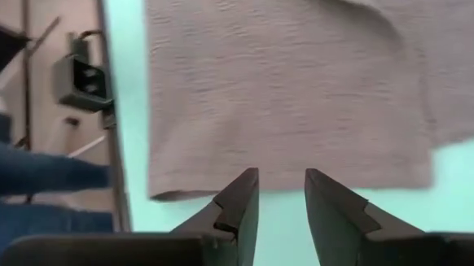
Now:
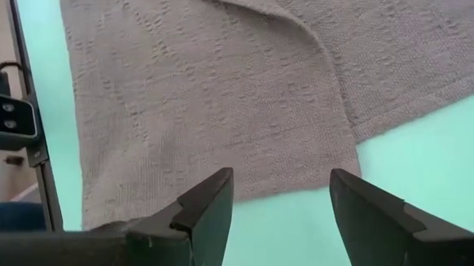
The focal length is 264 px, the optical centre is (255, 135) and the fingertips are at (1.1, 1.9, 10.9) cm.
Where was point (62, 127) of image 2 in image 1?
[133, 95]
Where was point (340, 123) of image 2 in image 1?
[416, 125]
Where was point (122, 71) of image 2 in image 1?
[194, 48]
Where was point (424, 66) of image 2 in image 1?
out of view
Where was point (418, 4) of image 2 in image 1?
out of view
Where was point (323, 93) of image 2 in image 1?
[401, 92]
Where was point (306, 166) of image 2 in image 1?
[372, 164]
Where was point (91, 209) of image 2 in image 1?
[155, 176]
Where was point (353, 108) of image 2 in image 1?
[433, 111]
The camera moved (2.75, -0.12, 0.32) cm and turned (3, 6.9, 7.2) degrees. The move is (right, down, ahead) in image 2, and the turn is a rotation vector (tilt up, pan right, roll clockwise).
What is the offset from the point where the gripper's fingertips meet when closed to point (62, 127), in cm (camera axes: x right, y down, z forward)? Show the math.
In image 1: (133, 95)
Lens distortion: small, but the parallax is too slight for a reliable depth
Depth by eye ≈ 26.7 cm
Right of the camera ≈ -19.7 cm
Down from the camera ≈ -0.8 cm
Offset = (right, down, depth) - fingertips = (-19.7, -0.8, 26.7) - (1.1, 1.9, 10.9) = (-20.8, -2.7, 15.8) cm
Is that point where the fingertips would close? no
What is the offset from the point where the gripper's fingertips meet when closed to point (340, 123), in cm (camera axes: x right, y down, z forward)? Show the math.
In image 1: (416, 125)
Lens distortion: small
Corrected for the turn = (416, 125) rotated by (-3, -6.9, -7.2) degrees = (373, 122)
Disparity in x = 373 - 340 = 33 px
Pixels from centre = 373 - 255 = 118 px
Depth = (focal length * move right - pixels from centre * move ahead) / disparity = (264 * 2.75 - 118 * 0.32) / 33 = (726 - 37.76) / 33 = 688.24 / 33 = 20.9 cm
Right of the camera = (x - centre x) * depth / focal length = (340 - 255) * 20.9 / 264 = 6.7 cm
Down from the camera = (y - centre y) * depth / focal length = (123 - 135) * 20.9 / 264 = -0.9 cm
Offset = (right, down, depth) - fingertips = (6.7, -0.9, 20.9) - (1.1, 1.9, 10.9) = (5.6, -2.8, 10.0) cm
Is that point where the fingertips would close? no
